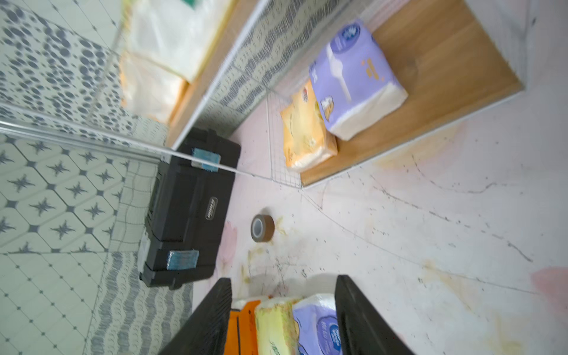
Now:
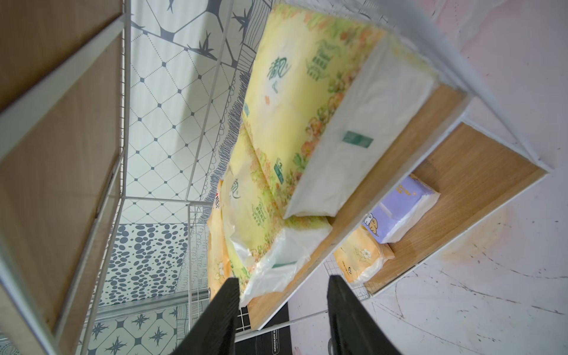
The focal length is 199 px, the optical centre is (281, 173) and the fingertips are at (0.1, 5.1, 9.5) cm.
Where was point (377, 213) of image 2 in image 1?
[337, 96]
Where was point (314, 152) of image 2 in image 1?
out of view
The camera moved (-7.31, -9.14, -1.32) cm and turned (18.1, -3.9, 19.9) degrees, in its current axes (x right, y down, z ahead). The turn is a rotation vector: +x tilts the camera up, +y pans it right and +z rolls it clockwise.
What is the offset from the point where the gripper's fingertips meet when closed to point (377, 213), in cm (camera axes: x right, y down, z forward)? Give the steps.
Same point in image 1: (337, 96)
Lens distortion: small, but non-square pixels can throw off triangulation
Depth ≈ 30.3 cm
Right of the camera ≈ 14.7 cm
Down from the camera ≈ 5.7 cm
Offset = (right, down, depth) - fingertips = (14.7, 5.7, 30.3) - (0.1, 5.1, 9.5) = (14.6, 0.6, 20.8) cm
Would the fingertips close on that exact spot? no
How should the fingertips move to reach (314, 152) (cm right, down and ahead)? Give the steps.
Same point in image 1: out of view, so can't triangulate
Depth ≈ 9.4 cm
Right of the camera = (x - centre x) × depth / focal length = (314 - 281) × 9.4 / 199 = 1.6 cm
Down from the camera = (y - centre y) × depth / focal length = (152 - 173) × 9.4 / 199 = -1.0 cm
Offset = (right, down, depth) - fingertips = (1.6, -1.0, 9.4) - (0.1, 5.1, 9.5) = (1.5, -6.1, -0.1) cm
Would the fingertips close on that exact spot? no
